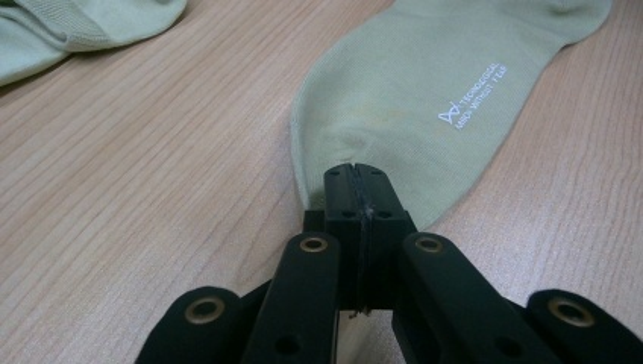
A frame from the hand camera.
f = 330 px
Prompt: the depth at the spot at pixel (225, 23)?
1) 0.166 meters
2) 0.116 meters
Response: 1

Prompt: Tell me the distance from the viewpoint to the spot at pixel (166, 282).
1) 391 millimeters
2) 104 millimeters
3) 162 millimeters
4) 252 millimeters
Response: 2

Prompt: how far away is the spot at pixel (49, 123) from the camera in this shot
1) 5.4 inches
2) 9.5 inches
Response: 1

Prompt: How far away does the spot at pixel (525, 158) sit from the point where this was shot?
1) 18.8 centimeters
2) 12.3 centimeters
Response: 2

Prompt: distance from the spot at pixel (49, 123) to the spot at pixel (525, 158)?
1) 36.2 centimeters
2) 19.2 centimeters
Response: 2

